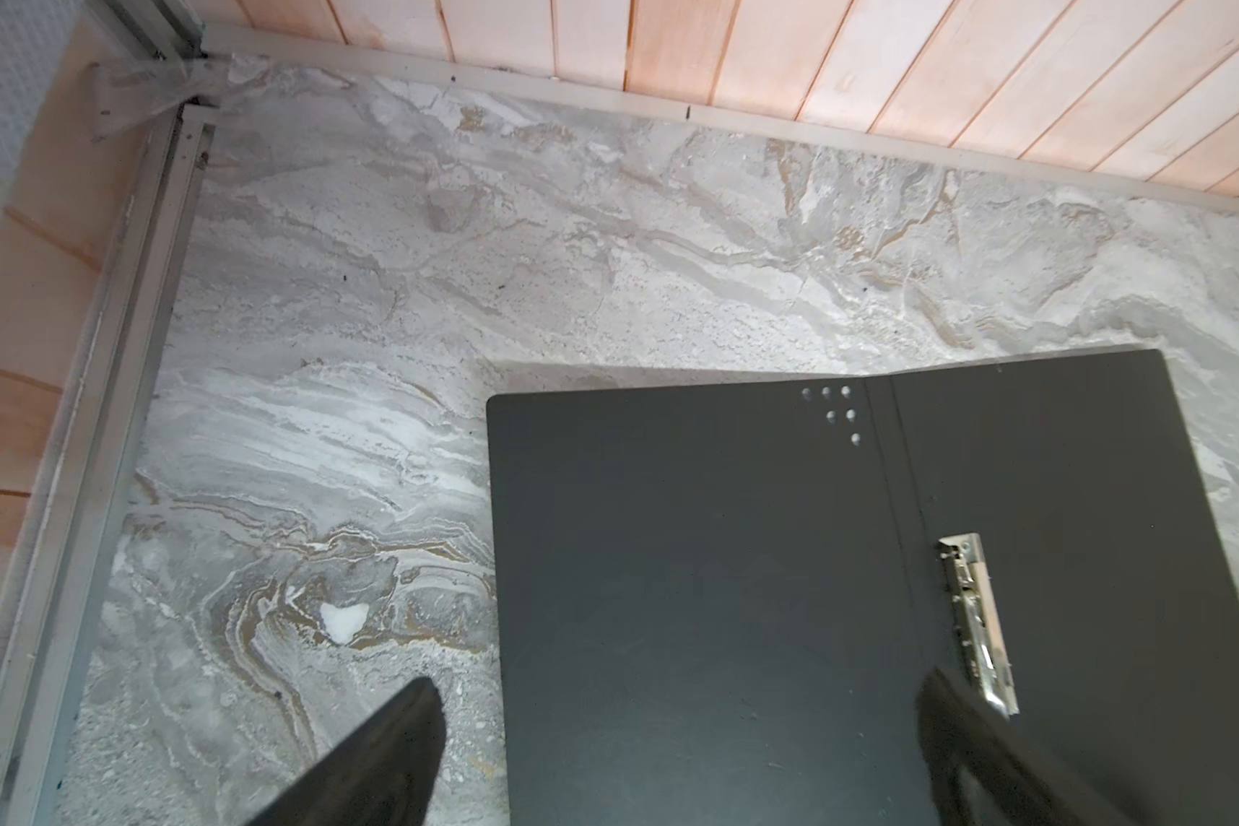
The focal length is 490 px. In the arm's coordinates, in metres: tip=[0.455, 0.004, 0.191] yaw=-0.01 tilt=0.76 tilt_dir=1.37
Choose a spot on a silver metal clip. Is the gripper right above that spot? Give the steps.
Silver metal clip: at (960, 548)
Where the gripper would land: (613, 619)
Offset right in the picture ≈ 0.217 m
Offset up in the picture ≈ 0.034 m
Picture right, in the arm's axes = (cos(yaw), sin(yaw)) = (cos(-0.01), sin(-0.01)) = (1.000, -0.010)
Picture up, in the arm's axes = (-sin(yaw), cos(yaw)) = (0.010, 1.000)
Move = offset right · picture right + offset up · picture up = 0.217 · (1.000, -0.010) + 0.034 · (0.010, 1.000) = (0.217, 0.032) m
Target = tip + move = (0.455, 0.004) + (0.217, 0.032) = (0.672, 0.036) m
Length of the move = √(0.217² + 0.032²) = 0.219 m
Lined up (within 0.02 m)? 0.219 ≥ 0.02, so no
